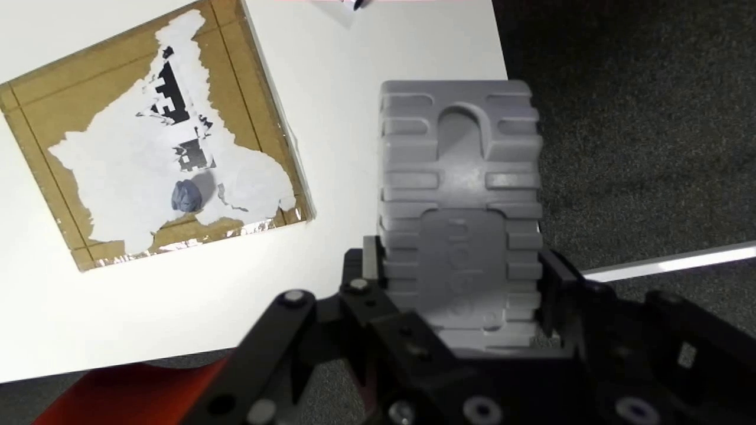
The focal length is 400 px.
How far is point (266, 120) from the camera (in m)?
0.363
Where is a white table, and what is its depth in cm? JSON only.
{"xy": [337, 148], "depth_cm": 36.1}
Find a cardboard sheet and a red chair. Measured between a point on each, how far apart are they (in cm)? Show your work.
Cardboard sheet: pixel (229, 97), depth ≈ 36.4 cm
Red chair: pixel (130, 398), depth ≈ 64.9 cm
Difference across the image ≈ 48.0 cm
Depth difference = 64.9 - 36.4 = 28.5 cm
Straight-line distance = sqrt(difference across the image^2 + depth difference^2) = sqrt(48.0^2 + 28.5^2) = 55.8 cm
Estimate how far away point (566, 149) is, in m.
1.007
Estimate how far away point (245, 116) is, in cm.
36.7
